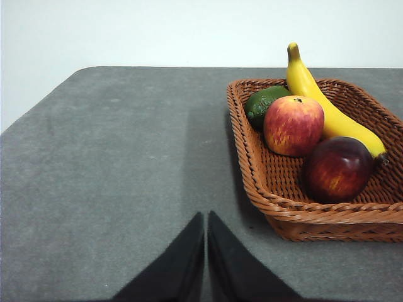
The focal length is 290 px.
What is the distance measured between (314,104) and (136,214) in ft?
0.764

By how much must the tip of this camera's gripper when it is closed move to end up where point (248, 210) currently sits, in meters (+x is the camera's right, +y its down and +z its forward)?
(0.042, 0.031, 0.166)

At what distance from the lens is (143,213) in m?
0.284

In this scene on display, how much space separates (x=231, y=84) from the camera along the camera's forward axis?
1.399 feet

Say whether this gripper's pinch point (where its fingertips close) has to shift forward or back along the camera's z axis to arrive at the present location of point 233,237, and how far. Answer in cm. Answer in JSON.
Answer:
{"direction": "back", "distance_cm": 2.6}

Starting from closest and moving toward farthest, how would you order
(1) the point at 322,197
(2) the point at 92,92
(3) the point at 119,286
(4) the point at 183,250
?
(4) the point at 183,250 → (3) the point at 119,286 → (1) the point at 322,197 → (2) the point at 92,92

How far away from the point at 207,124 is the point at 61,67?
1.452 ft

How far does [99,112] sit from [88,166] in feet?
0.507

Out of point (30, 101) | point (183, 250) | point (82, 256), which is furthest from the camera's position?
point (30, 101)

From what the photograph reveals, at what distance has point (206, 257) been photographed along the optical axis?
0.245 meters

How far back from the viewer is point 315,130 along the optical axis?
1.064ft

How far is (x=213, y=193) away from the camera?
0.310 meters

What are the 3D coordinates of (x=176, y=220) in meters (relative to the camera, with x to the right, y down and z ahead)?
(-0.029, 0.067, 0.277)

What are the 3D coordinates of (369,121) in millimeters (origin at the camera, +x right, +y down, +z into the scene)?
(209, -39, 369)

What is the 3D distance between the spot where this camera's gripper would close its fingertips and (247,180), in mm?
121

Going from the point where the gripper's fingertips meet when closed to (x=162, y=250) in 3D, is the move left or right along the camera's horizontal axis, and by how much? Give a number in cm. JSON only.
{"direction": "left", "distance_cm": 3.9}

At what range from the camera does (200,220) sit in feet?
0.363

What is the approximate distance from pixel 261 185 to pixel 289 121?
0.121 meters

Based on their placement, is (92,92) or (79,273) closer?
(79,273)

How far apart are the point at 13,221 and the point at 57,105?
0.271 meters

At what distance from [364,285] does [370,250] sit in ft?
0.129

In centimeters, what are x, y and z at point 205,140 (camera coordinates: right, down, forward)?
(-0.1, -1.5, 40.4)

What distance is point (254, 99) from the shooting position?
0.391 meters

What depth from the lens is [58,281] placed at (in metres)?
0.221

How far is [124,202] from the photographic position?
0.295 m

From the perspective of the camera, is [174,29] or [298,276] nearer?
[298,276]

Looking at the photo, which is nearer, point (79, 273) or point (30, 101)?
point (79, 273)
